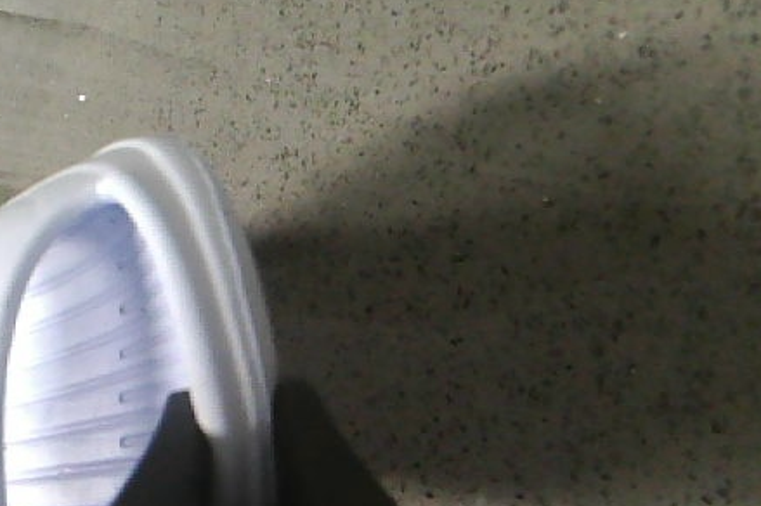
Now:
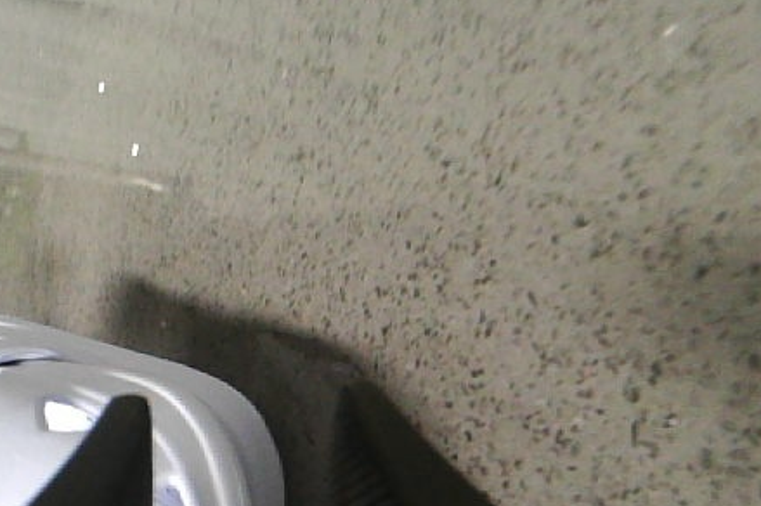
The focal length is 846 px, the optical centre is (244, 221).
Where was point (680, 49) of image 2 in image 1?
[631, 50]
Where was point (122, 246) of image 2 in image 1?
hidden
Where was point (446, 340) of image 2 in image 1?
[427, 314]
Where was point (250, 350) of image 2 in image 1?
hidden
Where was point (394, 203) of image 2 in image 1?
[376, 194]
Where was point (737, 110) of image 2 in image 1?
[679, 100]
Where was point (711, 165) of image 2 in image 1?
[661, 148]
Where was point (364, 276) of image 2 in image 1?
[349, 261]
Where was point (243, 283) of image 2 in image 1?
hidden
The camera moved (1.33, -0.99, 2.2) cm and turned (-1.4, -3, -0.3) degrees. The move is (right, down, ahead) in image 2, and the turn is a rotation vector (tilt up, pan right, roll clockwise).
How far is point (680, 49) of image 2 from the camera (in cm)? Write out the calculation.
Match in image 1: (631, 50)
Lens distortion: small
Without the rotation = (631, 50) rotated by (1.4, 3, 0.3) degrees = (689, 26)
Shift in y = 26 - 49 = -23 px
Pixels from centre = 26 - 221 = -195 px
Depth = (focal length × move down - pixels from centre × move ahead) / shift = (846 × (-0.99) - (-195) × 2.2) / (-23) = (-837.54 - (-429)) / (-23) = -408.54 / (-23) = 17.8 cm
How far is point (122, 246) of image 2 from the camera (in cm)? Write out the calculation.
Match in image 1: hidden, so can't triangulate
Estimated depth ≈ 45.1 cm
